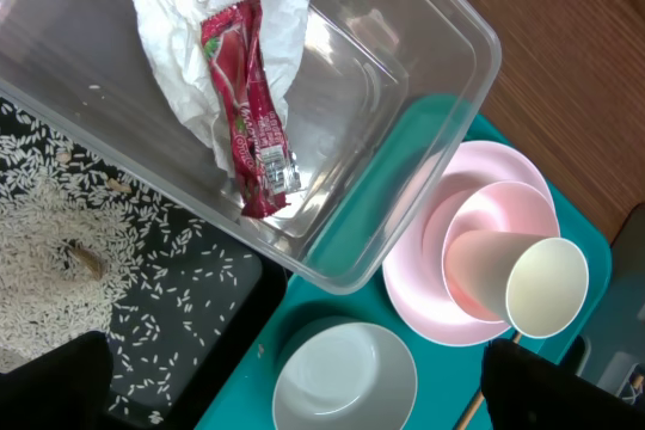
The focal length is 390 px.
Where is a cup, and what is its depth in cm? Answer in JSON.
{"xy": [518, 270], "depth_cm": 27.0}
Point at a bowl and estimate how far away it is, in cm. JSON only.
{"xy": [346, 382], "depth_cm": 34.6}
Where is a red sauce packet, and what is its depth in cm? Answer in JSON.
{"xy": [264, 169], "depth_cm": 27.0}
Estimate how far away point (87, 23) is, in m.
0.26
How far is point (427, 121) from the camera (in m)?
0.30
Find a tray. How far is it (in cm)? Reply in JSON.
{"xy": [447, 364], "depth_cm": 38.0}
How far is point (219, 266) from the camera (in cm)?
30.6
